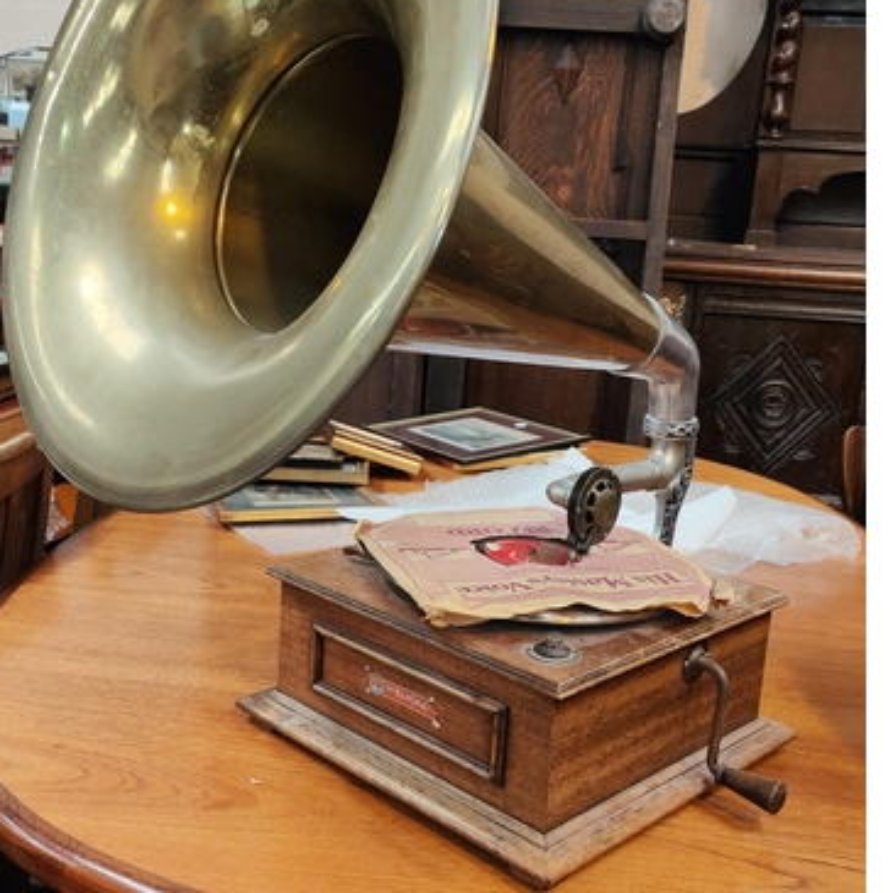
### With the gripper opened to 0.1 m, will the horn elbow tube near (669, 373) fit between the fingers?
Yes

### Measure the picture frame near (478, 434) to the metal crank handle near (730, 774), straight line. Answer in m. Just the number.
0.81

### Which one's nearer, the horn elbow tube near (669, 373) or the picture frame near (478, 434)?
horn elbow tube

